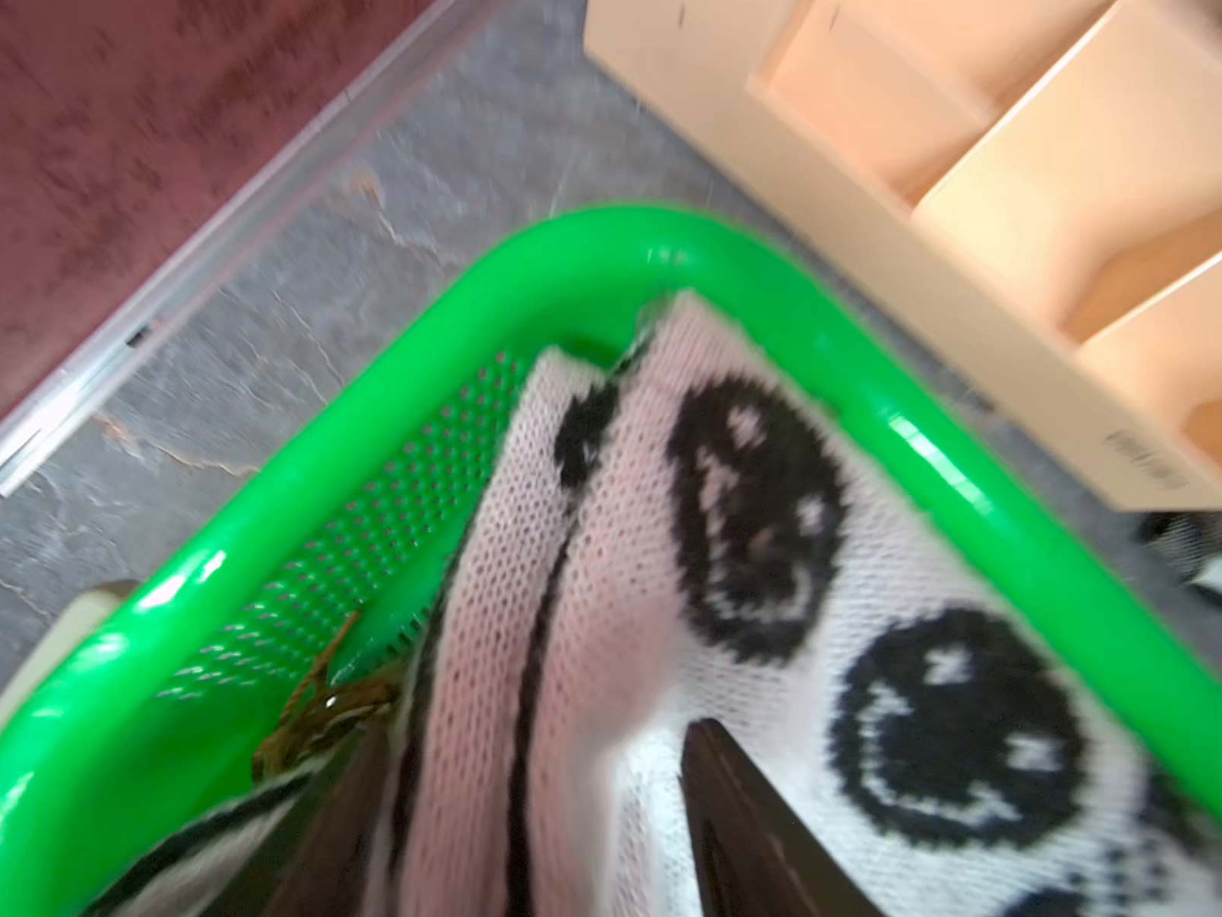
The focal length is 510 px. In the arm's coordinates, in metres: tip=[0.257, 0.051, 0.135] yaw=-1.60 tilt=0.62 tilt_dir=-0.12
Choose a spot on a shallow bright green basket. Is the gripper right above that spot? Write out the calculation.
Shallow bright green basket: pixel (122, 750)
Going straight down, the gripper lands at: (520, 629)
Gap right in the image ≈ -0.107 m
Gap up in the image ≈ -0.015 m
Image right, in the arm's axes = (cos(yaw), sin(yaw)) = (cos(-1.60), sin(-1.60)) = (-0.029, -1.000)
Image up, in the arm's axes = (-sin(yaw), cos(yaw)) = (1.000, -0.029)
Move = gap right × image right + gap up × image up = -0.107 × (-0.029, -1.000) + (-0.015) × (1.000, -0.029) = (-0.012, 0.107) m
Target = tip + move = (0.257, 0.051) + (-0.012, 0.107) = (0.245, 0.158) m
Length of the move = √((-0.012)² + 0.107²) = 0.108 m
Lined up (within 0.02 m)? 0.108 ≥ 0.02, so no
